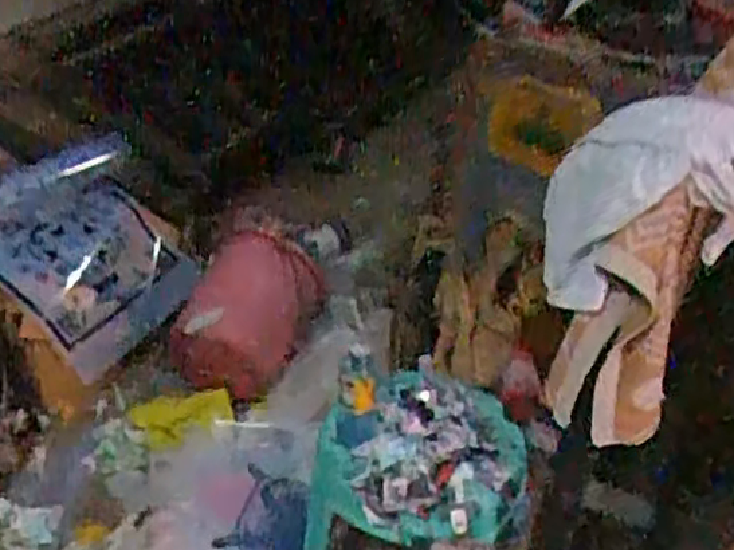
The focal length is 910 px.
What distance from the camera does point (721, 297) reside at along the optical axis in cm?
119.4

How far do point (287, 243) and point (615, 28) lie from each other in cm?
87.6

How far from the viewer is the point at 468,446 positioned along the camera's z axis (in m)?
1.33

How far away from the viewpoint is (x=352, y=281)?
223.2 cm

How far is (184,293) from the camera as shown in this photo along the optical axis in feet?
6.68

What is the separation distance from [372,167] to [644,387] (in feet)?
4.42

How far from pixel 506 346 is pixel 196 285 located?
0.80 meters

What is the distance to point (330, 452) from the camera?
1335 millimetres

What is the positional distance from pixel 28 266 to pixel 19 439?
350 mm

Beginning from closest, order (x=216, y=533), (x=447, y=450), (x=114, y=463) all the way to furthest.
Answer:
1. (x=447, y=450)
2. (x=216, y=533)
3. (x=114, y=463)

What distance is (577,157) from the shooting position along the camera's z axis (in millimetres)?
1015

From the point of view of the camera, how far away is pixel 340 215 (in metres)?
2.34

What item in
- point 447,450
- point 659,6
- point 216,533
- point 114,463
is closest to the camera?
point 447,450

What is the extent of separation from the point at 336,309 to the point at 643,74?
0.89 meters

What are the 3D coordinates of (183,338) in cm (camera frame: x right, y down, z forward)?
(-39.7, 13.8, 195.7)

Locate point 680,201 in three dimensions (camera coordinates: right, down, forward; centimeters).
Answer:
(31.3, -7.3, 92.4)

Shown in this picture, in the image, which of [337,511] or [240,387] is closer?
[337,511]

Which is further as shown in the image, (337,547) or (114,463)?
(114,463)

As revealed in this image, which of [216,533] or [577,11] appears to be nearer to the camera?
[216,533]

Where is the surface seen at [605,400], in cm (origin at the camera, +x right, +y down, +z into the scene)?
(27.2, 14.3, 105.5)

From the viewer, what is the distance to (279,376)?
2194 mm

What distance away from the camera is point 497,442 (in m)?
1.36

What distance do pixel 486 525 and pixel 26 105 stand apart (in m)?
1.11
